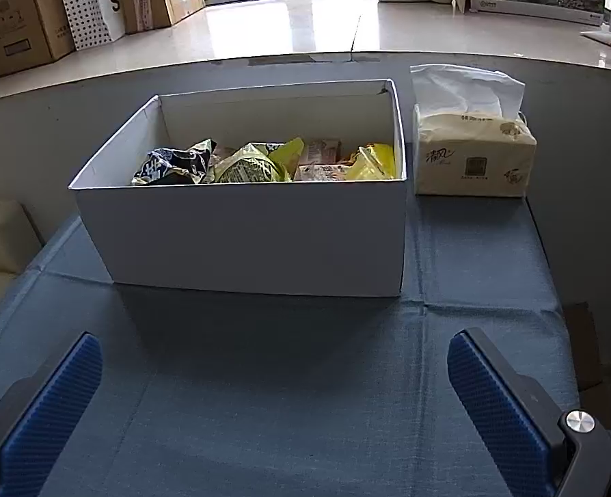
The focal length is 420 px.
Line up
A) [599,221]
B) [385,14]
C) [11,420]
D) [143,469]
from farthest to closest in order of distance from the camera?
1. [385,14]
2. [599,221]
3. [143,469]
4. [11,420]

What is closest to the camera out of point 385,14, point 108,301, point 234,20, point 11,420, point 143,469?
point 11,420

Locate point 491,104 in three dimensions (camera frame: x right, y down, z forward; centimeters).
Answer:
(20.6, -15.1, 40.9)

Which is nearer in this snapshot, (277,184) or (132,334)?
(277,184)

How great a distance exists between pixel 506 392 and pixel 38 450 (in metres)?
0.103

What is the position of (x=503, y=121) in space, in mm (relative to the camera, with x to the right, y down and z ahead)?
(222, -135, 414)

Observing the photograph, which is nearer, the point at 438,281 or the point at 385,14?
the point at 438,281

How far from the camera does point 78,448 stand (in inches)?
10.58

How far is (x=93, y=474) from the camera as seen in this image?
0.253 meters

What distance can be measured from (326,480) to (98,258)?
34.3cm

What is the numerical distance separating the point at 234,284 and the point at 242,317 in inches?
1.31

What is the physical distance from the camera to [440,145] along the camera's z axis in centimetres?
41.6

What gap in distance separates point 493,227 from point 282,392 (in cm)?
27.3

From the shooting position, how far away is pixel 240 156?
37.9cm

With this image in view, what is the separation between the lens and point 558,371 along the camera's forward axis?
282mm

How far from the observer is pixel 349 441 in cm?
27.1

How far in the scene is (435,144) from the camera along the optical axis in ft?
1.367

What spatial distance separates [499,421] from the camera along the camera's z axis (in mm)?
83

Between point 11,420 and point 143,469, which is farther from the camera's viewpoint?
point 143,469

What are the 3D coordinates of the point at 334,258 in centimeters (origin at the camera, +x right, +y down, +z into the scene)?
(2.3, 0.8, 33.9)

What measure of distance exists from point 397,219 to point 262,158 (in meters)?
0.142

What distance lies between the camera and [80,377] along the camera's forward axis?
9.5 cm

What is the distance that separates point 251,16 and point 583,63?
2.074ft
